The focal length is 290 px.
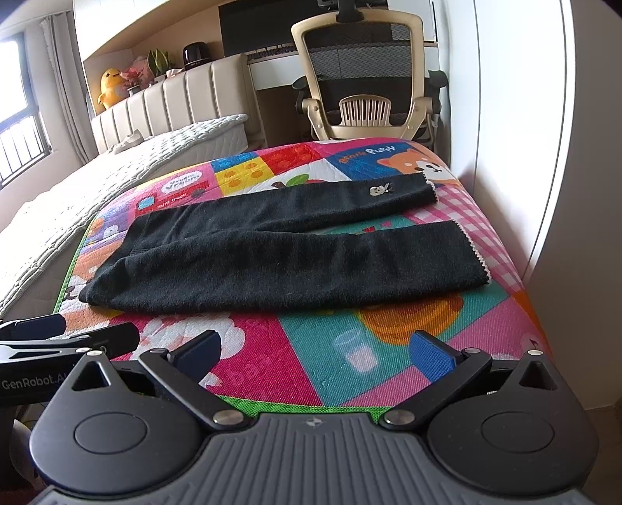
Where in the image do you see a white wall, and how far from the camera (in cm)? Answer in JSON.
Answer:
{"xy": [544, 155], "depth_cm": 23.8}

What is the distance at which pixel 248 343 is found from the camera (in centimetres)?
23.1

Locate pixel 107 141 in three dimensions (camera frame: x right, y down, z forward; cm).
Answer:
(-152.6, -91.0, 158.5)

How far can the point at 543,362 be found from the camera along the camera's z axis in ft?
0.219

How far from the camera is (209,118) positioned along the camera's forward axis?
1.340 m

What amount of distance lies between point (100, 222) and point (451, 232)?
0.609 m

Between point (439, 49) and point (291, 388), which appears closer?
point (291, 388)

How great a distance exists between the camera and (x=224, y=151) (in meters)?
1.183

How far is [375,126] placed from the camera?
3.153 feet

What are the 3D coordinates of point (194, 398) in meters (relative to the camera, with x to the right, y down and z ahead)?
(-0.030, 0.033, 0.062)

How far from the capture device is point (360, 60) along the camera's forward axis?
84.6 cm

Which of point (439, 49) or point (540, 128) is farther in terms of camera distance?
point (439, 49)

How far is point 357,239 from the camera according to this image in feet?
0.940

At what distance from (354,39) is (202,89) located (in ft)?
2.876

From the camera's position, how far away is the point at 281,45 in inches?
52.20

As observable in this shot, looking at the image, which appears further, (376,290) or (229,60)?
(229,60)

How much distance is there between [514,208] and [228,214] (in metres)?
0.419

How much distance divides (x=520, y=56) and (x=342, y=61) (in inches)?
31.85
